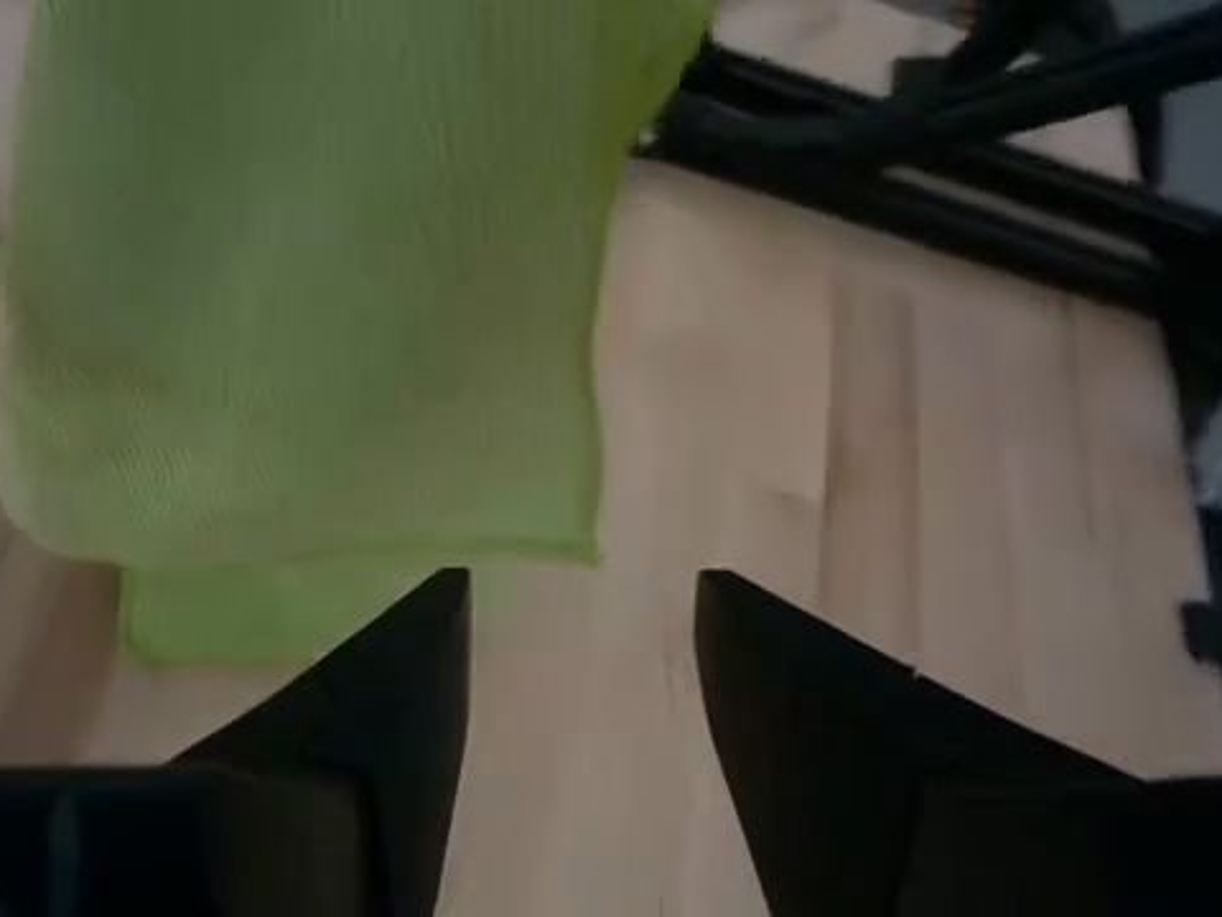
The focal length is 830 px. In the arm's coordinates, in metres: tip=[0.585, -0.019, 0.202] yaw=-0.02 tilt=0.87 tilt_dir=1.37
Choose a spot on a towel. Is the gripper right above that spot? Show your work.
Towel: at (301, 284)
Going straight down, the gripper lands at: (436, 796)
Gap right in the image: about -0.046 m
Gap up in the image: about 0.062 m
Image right, in the arm's axes = (cos(yaw), sin(yaw)) = (cos(-0.02), sin(-0.02)) = (1.000, -0.020)
Image up, in the arm's axes = (-sin(yaw), cos(yaw)) = (0.020, 1.000)
Move = gap right * image right + gap up * image up = -0.046 * (1.000, -0.020) + 0.062 * (0.020, 1.000) = (-0.045, 0.063) m
Target = tip + move = (0.585, -0.019) + (-0.045, 0.063) = (0.540, 0.044) m
Length of the move = sqrt((-0.045)^2 + 0.063^2) = 0.077 m
Lined up (within 0.02 m)? 0.077 >= 0.02, so no
